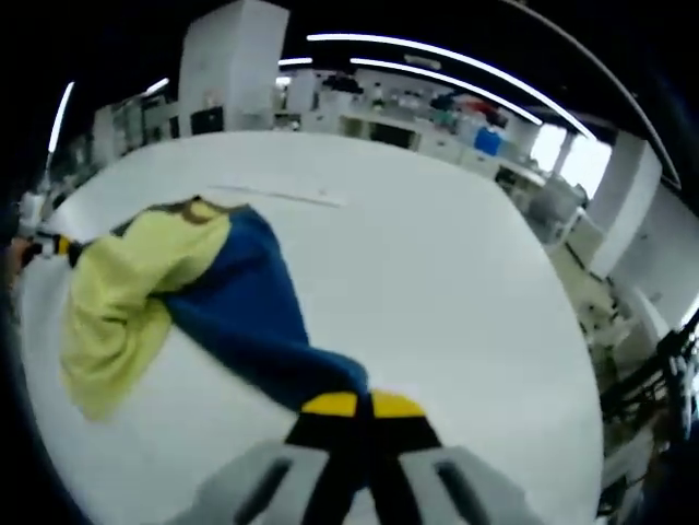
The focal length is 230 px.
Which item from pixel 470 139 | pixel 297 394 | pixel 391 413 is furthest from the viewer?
pixel 470 139

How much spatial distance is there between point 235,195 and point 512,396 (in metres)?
0.460

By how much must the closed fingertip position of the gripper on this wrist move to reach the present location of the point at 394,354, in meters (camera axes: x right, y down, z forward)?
(0.017, 0.002, 0.046)

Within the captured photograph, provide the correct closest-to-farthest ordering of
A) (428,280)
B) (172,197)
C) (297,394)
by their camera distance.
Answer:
1. (297,394)
2. (428,280)
3. (172,197)

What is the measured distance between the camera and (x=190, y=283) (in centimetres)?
18.0

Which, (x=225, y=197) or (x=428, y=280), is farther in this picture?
(x=225, y=197)

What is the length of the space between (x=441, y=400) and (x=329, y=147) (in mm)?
619

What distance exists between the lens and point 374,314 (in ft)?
0.648

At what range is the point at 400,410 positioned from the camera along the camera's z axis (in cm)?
8.9

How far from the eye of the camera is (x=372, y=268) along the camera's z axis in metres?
0.235

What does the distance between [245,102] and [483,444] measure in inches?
121.58

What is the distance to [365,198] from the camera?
0.336m

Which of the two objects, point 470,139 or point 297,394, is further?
point 470,139

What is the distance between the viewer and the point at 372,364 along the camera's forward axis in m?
0.166

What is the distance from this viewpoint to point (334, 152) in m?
0.511

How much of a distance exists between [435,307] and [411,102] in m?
5.261

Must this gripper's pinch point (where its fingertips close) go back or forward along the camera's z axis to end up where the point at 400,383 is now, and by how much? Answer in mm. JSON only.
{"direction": "forward", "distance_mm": 31}

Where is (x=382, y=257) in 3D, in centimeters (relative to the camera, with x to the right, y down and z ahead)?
(2.7, -2.8, 24.9)

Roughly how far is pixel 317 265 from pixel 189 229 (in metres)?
0.197

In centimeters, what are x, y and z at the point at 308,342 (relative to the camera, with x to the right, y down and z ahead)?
(-3.8, 4.6, 16.8)

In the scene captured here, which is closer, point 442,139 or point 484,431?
point 484,431

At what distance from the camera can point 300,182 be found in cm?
36.7

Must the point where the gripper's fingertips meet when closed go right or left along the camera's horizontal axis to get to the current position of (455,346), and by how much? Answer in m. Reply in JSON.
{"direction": "right", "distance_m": 0.075}

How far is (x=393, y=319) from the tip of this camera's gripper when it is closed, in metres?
0.075

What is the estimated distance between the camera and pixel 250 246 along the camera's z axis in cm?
22.1

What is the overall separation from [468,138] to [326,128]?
4.494ft

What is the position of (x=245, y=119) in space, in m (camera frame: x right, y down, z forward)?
(-1.320, -1.902, 1.934)
